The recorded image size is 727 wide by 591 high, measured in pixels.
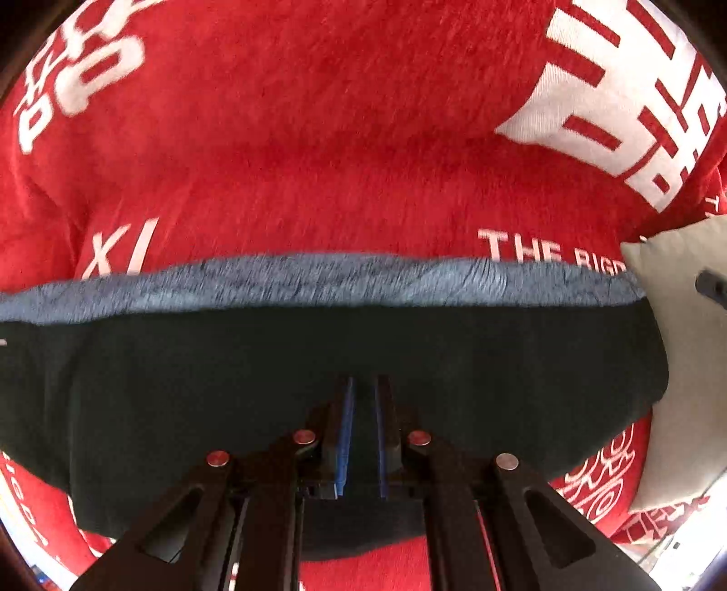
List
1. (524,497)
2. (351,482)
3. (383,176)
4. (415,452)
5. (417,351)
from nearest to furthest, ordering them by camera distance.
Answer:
(524,497) → (415,452) → (351,482) → (417,351) → (383,176)

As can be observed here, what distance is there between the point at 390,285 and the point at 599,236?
0.811ft

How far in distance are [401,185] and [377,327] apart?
0.356 ft

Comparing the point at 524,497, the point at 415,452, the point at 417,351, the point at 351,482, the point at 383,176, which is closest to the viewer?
the point at 524,497

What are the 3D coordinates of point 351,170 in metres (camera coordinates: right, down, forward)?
(-0.009, -0.101, 0.186)

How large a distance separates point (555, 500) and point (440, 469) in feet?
0.111

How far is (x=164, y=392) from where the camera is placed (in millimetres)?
131

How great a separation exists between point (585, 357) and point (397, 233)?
17.5 cm

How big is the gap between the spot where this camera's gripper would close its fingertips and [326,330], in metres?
0.038

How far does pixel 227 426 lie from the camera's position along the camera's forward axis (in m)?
0.128

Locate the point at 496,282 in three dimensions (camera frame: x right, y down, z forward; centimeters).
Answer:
(8.8, -1.8, 17.2)

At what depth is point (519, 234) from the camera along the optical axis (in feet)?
0.640

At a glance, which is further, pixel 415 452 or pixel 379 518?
pixel 379 518

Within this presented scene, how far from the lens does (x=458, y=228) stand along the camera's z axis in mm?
189

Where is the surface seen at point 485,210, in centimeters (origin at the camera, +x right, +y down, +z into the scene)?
(9.4, -7.7, 19.5)

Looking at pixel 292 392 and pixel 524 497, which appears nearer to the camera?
pixel 524 497

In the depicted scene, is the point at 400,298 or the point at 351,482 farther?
the point at 400,298

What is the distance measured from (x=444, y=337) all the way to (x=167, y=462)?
0.182 metres

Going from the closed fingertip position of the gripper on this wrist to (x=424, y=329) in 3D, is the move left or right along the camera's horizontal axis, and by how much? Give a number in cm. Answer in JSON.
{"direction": "right", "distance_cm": 3.4}

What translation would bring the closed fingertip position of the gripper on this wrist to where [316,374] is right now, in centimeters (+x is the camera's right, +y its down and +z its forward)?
(-2.5, 0.0, 1.2)

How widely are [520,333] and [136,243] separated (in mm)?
290

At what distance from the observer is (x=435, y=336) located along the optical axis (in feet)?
0.517

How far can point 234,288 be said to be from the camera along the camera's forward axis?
152mm

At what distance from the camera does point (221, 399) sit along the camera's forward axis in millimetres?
133

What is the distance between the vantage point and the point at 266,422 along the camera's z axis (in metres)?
0.131

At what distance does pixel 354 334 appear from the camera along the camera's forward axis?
15.3cm

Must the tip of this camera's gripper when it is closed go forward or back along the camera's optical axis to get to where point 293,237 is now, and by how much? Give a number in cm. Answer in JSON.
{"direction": "forward", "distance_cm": 4.3}
